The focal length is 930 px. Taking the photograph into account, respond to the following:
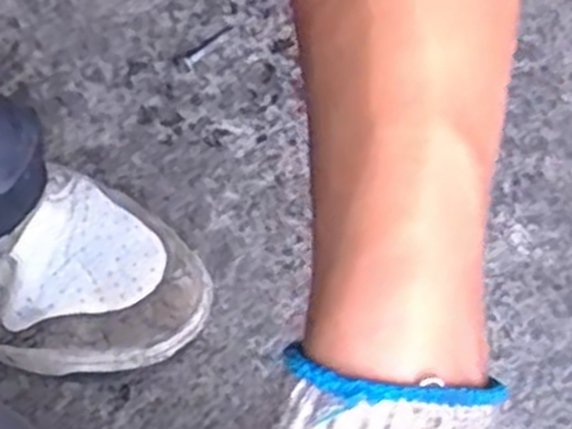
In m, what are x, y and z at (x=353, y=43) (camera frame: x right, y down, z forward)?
(0.017, -0.042, 0.226)

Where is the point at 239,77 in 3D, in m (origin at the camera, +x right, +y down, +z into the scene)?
(-0.029, -0.088, 0.590)

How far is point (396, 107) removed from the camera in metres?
0.213

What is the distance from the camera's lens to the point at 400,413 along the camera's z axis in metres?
0.191

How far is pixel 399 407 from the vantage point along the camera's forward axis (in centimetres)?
19.1

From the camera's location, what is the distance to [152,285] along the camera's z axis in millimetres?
426

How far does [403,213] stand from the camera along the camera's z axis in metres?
0.202

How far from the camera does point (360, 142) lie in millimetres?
217

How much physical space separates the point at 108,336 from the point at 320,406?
9.54 inches

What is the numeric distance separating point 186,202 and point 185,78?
10.1 centimetres

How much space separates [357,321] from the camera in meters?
0.199

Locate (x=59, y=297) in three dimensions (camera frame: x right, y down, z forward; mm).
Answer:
(-101, 37, 419)

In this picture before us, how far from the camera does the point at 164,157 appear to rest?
54.2cm

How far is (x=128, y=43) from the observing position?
60.8 cm
